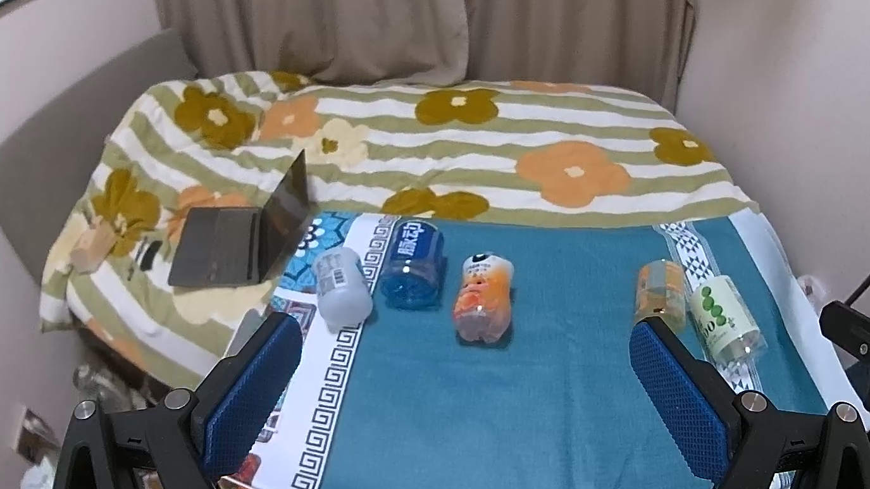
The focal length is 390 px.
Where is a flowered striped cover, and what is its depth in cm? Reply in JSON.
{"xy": [446, 135], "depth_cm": 108.5}
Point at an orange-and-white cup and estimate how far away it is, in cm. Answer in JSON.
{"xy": [484, 299], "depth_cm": 37.0}
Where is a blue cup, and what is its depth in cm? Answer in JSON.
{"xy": [412, 266], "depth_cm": 40.3}
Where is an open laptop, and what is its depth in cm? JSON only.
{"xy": [243, 236], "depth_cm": 79.3}
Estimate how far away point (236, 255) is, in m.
0.73
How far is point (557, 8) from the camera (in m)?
1.31
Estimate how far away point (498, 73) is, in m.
1.50
